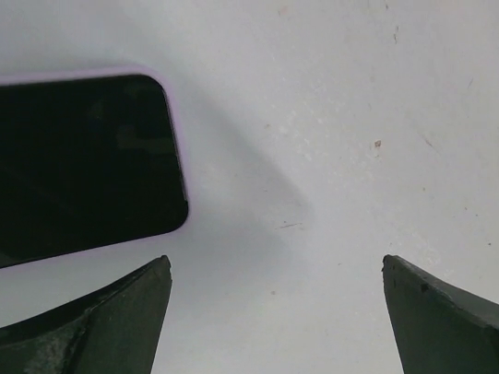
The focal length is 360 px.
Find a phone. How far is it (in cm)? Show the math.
Pixel: (84, 175)
Edges: (70, 74), (88, 249)
Span in pixels = √((88 − 70)² + (249 − 74)²) = 176 px
Physical span ≈ 7.5 cm
Distance from the camera = focal length × physical span / span in pixels = 360 × 7.5 / 176 = 15.3 cm
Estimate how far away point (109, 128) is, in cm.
15.4
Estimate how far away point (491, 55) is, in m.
0.22
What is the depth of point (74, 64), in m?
0.14
